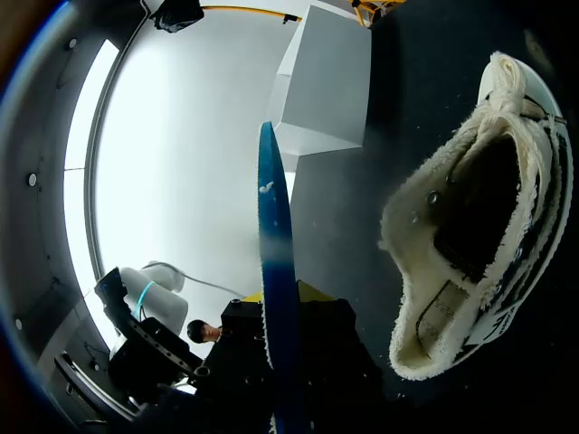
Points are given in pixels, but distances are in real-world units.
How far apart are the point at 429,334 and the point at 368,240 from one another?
159 millimetres

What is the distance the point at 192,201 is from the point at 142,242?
0.596 meters

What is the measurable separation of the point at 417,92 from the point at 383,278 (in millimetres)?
244

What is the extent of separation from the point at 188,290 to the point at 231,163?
3.674 ft

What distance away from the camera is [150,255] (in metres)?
1.244

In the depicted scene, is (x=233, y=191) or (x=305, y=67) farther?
(x=233, y=191)

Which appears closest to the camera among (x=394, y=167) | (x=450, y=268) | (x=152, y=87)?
(x=450, y=268)

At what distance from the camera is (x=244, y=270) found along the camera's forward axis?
60.54 inches

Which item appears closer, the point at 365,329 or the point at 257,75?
the point at 365,329

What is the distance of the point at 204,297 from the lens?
144.0cm

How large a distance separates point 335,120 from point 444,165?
0.233 metres

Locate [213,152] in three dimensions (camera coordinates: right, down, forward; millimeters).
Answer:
(-556, -454, 1258)

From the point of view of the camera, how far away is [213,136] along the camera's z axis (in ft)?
4.041

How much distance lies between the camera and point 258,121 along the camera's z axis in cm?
130.7

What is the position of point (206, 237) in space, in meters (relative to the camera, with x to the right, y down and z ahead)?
(-0.644, 0.173, 1.365)

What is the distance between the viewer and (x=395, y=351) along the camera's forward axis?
11.3cm

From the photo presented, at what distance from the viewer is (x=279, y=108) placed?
57.2cm

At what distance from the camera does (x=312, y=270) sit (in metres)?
0.427

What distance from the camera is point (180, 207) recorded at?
1260 mm

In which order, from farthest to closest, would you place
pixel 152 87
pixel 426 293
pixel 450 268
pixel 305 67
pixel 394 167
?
pixel 152 87, pixel 305 67, pixel 394 167, pixel 426 293, pixel 450 268

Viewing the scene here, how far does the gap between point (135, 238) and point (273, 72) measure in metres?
1.767

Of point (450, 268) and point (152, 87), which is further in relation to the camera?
point (152, 87)

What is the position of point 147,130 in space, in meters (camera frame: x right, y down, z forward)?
(-1.105, -0.649, 1.057)
